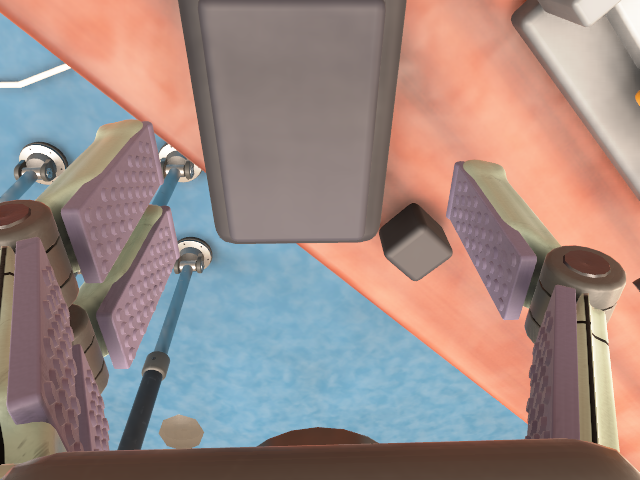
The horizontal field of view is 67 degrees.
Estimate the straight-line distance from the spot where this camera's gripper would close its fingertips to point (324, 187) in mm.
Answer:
62

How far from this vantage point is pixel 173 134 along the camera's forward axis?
0.238 metres

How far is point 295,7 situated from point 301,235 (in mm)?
92

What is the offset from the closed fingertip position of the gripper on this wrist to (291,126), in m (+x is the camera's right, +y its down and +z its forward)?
(-0.008, -0.034, 0.043)

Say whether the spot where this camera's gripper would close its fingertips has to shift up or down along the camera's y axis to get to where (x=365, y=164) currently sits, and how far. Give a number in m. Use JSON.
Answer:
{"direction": "up", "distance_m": 0.022}

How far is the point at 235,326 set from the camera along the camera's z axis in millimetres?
1356

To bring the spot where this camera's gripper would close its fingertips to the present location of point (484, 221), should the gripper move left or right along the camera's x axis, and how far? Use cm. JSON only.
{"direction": "right", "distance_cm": 4.3}

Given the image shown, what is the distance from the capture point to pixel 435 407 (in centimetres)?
158.8

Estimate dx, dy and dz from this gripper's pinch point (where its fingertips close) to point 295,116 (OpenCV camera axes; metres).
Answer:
(-0.006, -0.037, 0.041)

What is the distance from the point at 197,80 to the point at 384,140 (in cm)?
7.6

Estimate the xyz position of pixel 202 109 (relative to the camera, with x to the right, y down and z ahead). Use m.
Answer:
(-0.045, -0.050, 0.185)

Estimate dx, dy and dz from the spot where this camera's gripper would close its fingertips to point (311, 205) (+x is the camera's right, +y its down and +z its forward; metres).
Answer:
(-0.001, -0.007, 0.066)

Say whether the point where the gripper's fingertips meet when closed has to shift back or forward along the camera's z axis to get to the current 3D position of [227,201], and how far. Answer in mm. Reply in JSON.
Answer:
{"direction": "forward", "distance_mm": 65}

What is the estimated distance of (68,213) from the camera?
91 millimetres

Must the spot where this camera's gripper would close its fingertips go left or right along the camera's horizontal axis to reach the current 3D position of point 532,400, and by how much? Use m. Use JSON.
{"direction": "right", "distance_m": 0.041}

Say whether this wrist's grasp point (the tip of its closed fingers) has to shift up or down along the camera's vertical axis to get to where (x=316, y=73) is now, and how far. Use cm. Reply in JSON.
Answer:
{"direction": "up", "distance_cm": 4.9}

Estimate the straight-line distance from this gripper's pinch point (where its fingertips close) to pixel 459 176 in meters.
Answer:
0.044

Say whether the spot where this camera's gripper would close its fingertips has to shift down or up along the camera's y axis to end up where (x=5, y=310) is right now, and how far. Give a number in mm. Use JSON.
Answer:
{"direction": "down", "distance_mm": 17}

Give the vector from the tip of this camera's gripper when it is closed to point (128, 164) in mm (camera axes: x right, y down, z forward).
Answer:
(-43, -10, -19)

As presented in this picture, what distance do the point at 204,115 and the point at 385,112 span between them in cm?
7.0
